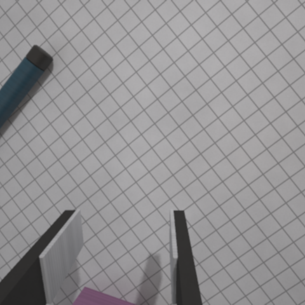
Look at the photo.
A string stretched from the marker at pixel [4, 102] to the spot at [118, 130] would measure 8.4 centimeters.
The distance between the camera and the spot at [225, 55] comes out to 14.5 centimeters.
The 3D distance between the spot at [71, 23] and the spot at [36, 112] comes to 7.3 centimeters.
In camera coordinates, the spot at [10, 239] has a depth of 17.8 centimeters.
